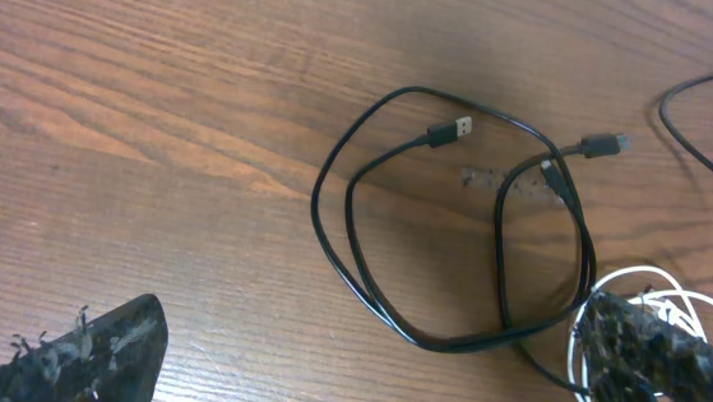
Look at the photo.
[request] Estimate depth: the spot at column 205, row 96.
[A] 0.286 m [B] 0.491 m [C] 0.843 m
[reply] A
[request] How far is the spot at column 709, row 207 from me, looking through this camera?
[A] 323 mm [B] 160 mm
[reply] A
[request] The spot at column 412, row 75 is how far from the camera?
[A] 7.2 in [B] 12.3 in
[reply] B
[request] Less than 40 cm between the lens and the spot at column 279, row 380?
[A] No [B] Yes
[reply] B
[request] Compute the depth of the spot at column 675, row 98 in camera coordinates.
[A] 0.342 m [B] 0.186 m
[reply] A
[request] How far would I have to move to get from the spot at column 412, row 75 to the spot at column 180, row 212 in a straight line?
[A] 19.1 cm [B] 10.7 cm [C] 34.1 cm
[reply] A
